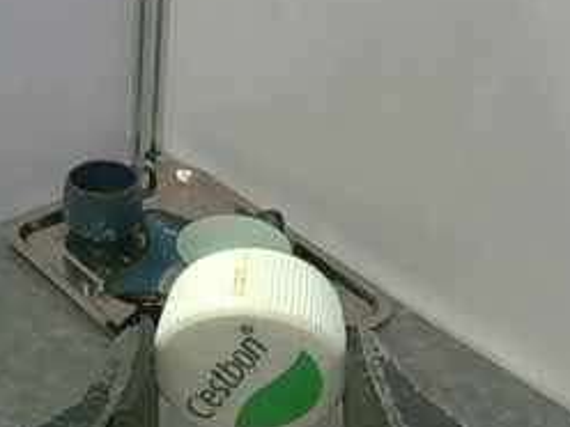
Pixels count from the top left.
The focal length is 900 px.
**Question:** If x-coordinates increased from the right edge toward the left edge, would the white bottle cap at <249, 343> have a lower x-coordinate than the dark blue cup?
**Answer:** yes

**Question:** If this photo were flipped top-to-bottom, which side of the white bottle cap at <249, 343> would the dark blue cup be on: left or right?
**Answer:** left

**Question:** If a portrait-mode effect kept the foreground crisp and blurred the background, which of the dark blue cup or the white bottle cap at <249, 343> would end up blurrier?
**Answer:** the dark blue cup

**Question:** If claim one is that the white bottle cap at <249, 343> is narrower than the dark blue cup and claim two is that the white bottle cap at <249, 343> is wider than the dark blue cup, which is accurate, claim two or claim one?
**Answer:** claim one

